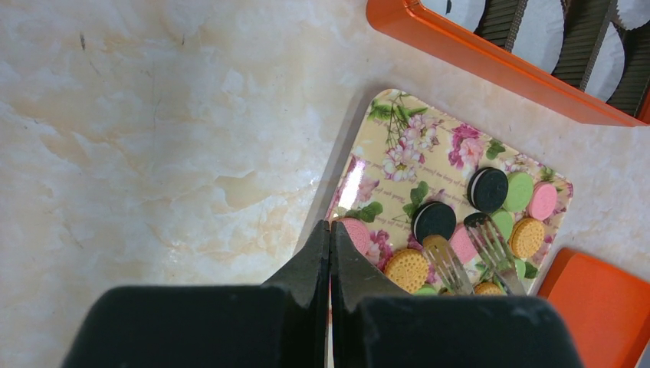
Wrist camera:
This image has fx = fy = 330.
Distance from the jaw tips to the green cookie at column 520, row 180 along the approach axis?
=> 0.15m along the approach axis.
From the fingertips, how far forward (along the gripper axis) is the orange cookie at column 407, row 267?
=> Looks like 0.06m.
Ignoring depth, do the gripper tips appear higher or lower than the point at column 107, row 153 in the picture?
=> The gripper tips are lower in the picture.
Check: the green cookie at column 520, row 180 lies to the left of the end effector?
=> No.
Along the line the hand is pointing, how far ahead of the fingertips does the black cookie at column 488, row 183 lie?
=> Estimated 0.13m.
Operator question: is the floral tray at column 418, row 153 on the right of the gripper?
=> Yes.
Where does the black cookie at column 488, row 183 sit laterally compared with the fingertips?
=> It's 0.16m to the right.
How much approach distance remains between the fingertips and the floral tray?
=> 0.14m ahead.
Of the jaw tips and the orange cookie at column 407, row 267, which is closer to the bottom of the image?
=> The orange cookie at column 407, row 267 is closer to the bottom edge than the jaw tips.
